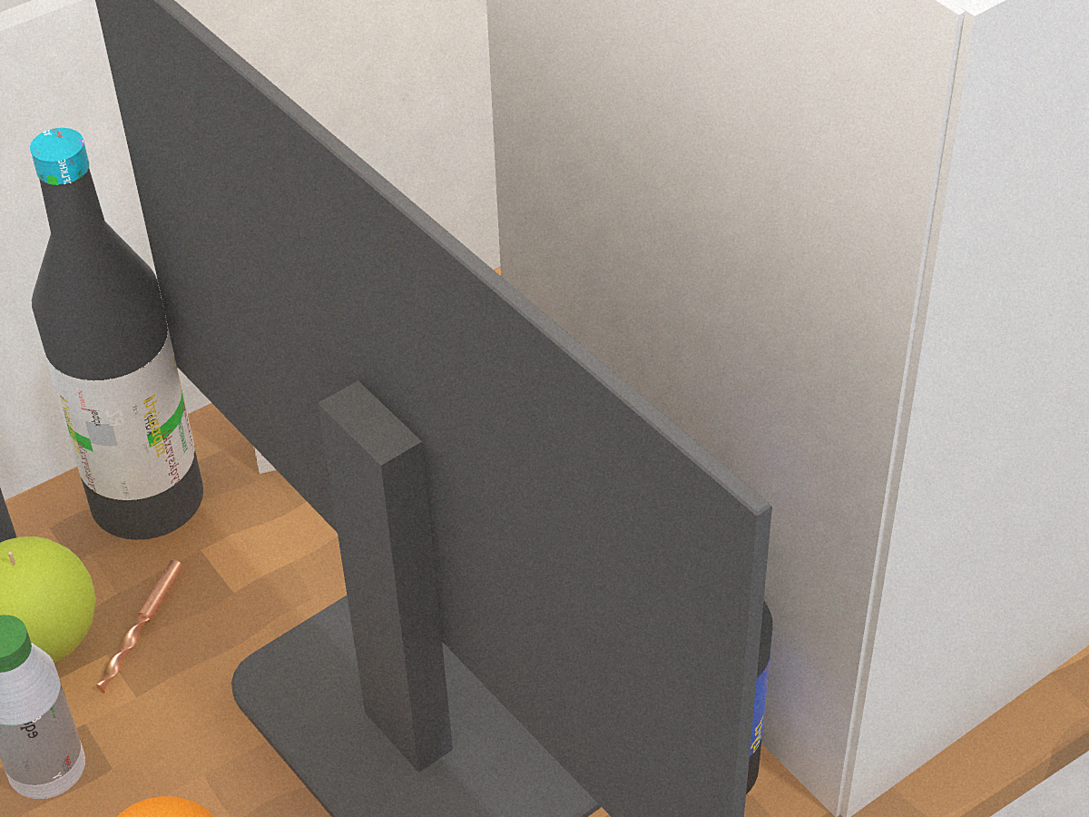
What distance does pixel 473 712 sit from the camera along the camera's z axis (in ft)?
3.939

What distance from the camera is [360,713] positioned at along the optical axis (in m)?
1.202

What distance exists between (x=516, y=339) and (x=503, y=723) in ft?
1.343

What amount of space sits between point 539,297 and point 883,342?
31.1 cm

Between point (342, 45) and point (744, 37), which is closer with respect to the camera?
point (744, 37)

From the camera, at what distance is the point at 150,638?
1257 millimetres

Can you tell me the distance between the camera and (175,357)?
4.123ft

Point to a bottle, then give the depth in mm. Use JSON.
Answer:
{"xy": [111, 357], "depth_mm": 1192}

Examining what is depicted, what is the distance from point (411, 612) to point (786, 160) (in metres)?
0.336

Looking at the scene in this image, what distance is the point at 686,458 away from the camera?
2.552 ft

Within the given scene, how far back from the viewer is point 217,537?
1.313 meters

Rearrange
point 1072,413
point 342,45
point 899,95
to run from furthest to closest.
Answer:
1. point 342,45
2. point 1072,413
3. point 899,95

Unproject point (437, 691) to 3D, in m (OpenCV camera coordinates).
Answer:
(-0.061, 0.161, 1.133)

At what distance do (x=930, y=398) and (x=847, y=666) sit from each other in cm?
20.8

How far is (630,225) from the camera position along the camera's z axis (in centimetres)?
103.2

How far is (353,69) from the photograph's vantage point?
60.29 inches

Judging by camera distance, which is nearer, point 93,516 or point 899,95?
point 899,95

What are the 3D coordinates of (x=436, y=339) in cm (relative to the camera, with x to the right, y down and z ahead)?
(-4.9, -3.2, 91.6)
